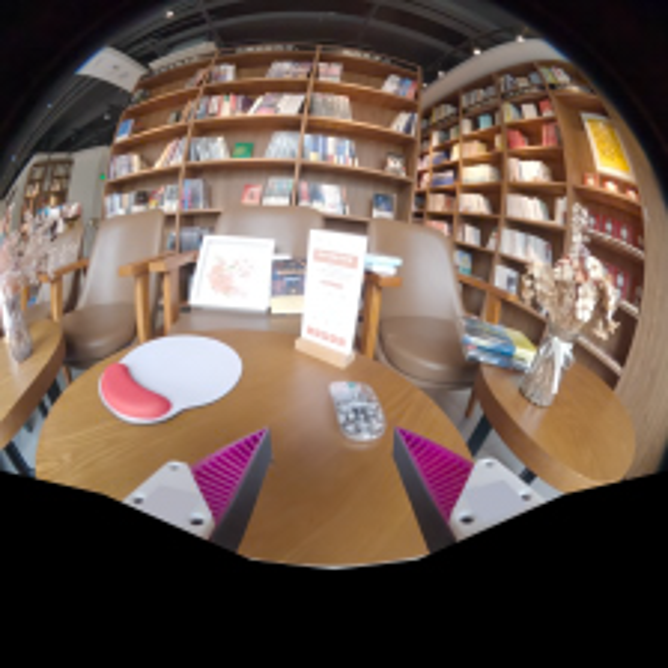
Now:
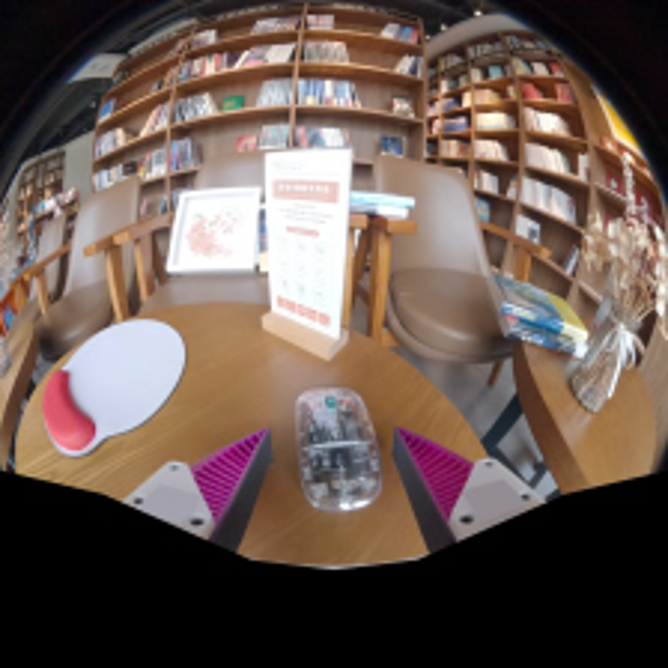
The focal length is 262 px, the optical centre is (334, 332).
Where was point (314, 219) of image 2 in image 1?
[340, 277]
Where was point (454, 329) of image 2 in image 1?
[431, 361]
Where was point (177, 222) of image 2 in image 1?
[200, 261]
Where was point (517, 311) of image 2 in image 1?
[475, 341]
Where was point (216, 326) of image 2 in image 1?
[258, 345]
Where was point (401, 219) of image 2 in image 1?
[390, 275]
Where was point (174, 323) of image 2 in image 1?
[225, 340]
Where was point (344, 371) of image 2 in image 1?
[354, 377]
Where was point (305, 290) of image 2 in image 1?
[330, 322]
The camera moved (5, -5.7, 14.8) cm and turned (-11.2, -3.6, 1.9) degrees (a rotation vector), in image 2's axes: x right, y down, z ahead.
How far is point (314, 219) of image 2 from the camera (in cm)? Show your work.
Same point in image 1: (340, 277)
Lens distortion: too large to triangulate
Estimated depth ≈ 23.5 cm
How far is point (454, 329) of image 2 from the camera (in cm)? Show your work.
Same point in image 1: (431, 361)
Lens distortion: too large to triangulate
Estimated depth ≈ 54.9 cm
